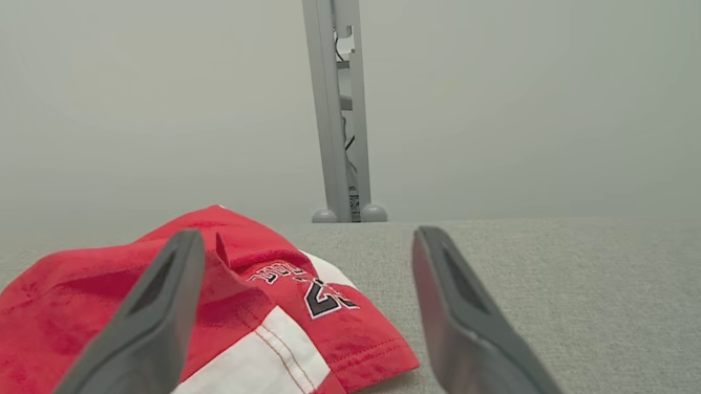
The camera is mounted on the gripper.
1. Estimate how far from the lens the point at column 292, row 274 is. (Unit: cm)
In this image, the depth of the point at column 292, row 274 is roughly 28.6 cm.
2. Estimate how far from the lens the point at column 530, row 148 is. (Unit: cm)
In this image, the depth of the point at column 530, row 148 is roughly 70.2 cm.
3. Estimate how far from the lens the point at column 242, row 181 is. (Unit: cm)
In this image, the depth of the point at column 242, row 181 is roughly 74.6 cm.
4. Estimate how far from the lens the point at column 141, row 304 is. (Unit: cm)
In this image, the depth of the point at column 141, row 304 is roughly 8.3 cm.
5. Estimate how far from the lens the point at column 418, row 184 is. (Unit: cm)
In this image, the depth of the point at column 418, row 184 is roughly 73.9 cm.
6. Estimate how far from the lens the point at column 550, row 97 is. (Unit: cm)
In this image, the depth of the point at column 550, row 97 is roughly 67.4 cm.
